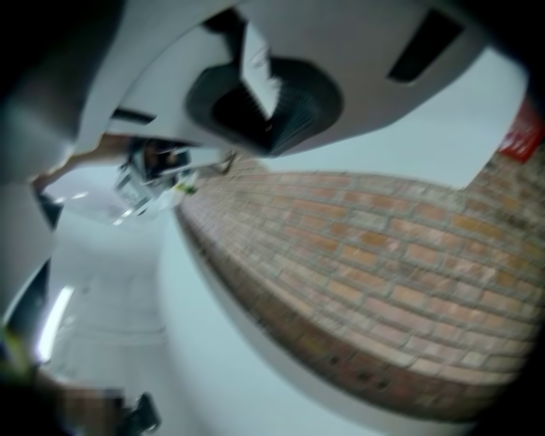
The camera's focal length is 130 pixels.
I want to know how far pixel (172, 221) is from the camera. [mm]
1609 millimetres.
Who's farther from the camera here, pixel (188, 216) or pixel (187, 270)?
Pixel (188, 216).
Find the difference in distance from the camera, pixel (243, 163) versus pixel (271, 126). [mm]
840 millimetres.
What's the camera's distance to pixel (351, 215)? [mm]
375 millimetres.
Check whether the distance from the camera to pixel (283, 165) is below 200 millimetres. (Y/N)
N.
